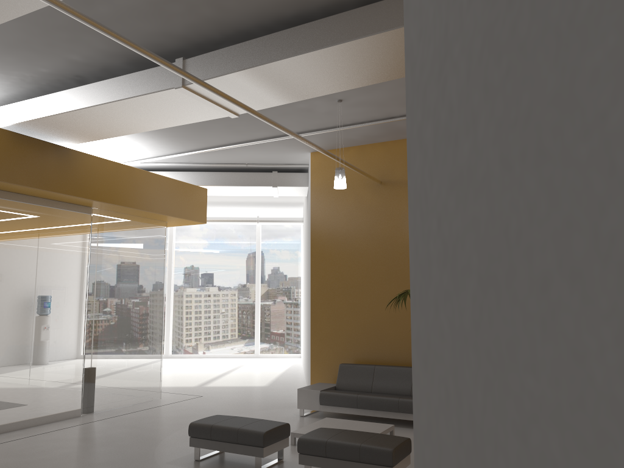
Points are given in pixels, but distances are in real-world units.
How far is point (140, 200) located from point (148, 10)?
4.43m

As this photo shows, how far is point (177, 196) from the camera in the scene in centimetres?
988

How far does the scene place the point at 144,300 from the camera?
31.8 ft

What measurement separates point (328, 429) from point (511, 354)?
17.0 feet

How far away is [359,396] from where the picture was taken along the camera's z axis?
310 inches

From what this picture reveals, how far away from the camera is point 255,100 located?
242 inches

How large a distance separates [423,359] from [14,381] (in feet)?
25.1

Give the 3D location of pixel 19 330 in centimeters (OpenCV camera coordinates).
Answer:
(-410, 136, 758)

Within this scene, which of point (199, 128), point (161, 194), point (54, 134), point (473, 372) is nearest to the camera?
point (473, 372)

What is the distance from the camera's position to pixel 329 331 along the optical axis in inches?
370

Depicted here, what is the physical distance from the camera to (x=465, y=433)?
43.6 inches

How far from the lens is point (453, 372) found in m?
1.19

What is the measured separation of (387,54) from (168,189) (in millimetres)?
5720

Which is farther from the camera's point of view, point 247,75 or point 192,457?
point 192,457

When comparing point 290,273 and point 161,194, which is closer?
point 161,194

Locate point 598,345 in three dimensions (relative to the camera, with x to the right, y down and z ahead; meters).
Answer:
(0.34, 0.13, 0.63)

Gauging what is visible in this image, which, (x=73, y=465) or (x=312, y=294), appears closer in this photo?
(x=73, y=465)

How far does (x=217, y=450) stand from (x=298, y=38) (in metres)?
4.35

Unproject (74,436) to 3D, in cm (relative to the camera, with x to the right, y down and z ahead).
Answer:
(-312, 266, 710)

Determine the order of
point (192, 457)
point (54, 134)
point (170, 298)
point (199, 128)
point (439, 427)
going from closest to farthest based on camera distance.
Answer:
point (439, 427) < point (192, 457) < point (54, 134) < point (199, 128) < point (170, 298)

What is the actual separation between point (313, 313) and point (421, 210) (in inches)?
324

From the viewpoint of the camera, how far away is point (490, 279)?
974mm

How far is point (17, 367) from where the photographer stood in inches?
296
